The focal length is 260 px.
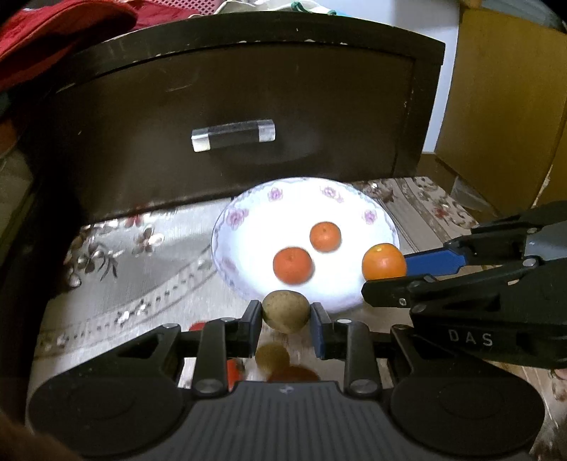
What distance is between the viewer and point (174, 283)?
0.243m

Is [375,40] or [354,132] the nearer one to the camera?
[375,40]

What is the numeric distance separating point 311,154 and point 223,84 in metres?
0.137

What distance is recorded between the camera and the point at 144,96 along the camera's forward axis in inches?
8.31

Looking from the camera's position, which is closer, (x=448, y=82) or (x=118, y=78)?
(x=118, y=78)

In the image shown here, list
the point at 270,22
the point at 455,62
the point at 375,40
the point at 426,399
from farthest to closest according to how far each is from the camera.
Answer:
the point at 455,62 > the point at 375,40 > the point at 270,22 > the point at 426,399

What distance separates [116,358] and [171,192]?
27.3cm

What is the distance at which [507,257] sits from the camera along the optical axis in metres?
0.112

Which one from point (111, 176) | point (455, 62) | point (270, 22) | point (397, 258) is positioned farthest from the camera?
point (455, 62)

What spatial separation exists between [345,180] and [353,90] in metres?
0.129

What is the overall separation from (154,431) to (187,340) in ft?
0.162

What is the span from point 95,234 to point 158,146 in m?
0.147

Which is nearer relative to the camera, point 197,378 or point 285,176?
point 197,378

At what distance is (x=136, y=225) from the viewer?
29.2 cm

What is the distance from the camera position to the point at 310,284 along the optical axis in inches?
9.35

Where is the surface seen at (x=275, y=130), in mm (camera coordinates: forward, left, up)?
(279, 11, 130)

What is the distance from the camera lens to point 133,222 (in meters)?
0.294

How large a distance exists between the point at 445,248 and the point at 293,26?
0.790 ft

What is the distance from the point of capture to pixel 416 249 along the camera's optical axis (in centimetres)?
27.0

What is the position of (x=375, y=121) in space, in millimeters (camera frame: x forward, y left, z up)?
(294, -114, 156)

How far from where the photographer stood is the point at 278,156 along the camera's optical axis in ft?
0.997

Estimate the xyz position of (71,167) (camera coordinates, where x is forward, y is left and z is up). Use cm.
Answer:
(23.2, 26.1, 9.5)

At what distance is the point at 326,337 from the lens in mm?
103
